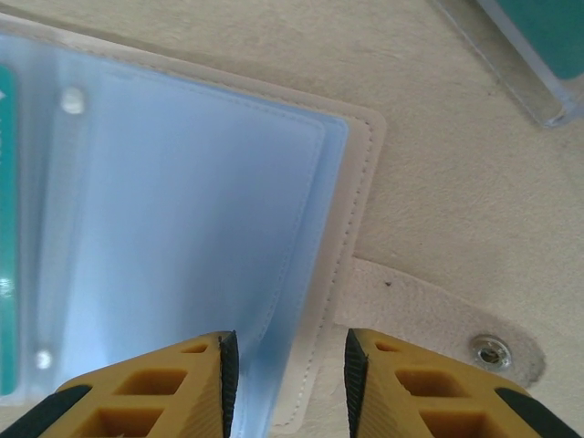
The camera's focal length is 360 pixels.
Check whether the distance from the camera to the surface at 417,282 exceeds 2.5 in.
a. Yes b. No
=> a
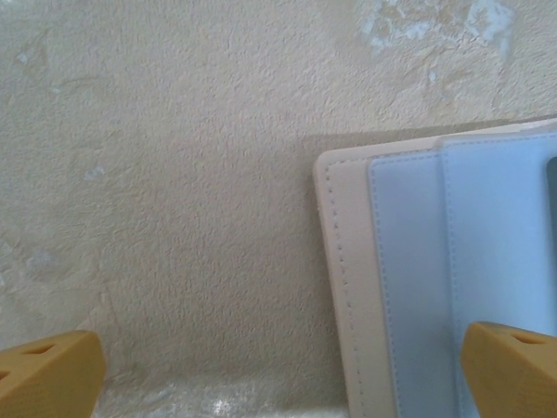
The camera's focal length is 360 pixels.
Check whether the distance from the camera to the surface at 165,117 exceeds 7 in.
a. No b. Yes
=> a
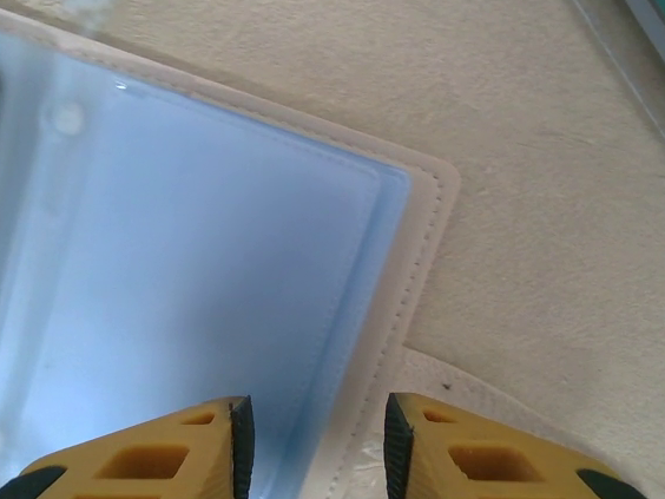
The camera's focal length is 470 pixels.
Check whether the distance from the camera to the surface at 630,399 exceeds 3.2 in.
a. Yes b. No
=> a
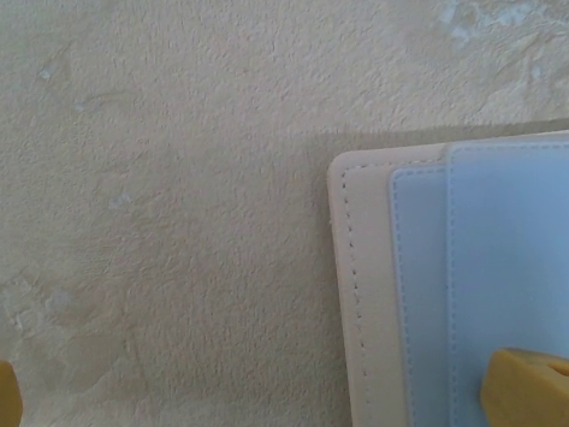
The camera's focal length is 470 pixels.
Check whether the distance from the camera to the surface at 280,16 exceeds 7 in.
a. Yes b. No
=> b
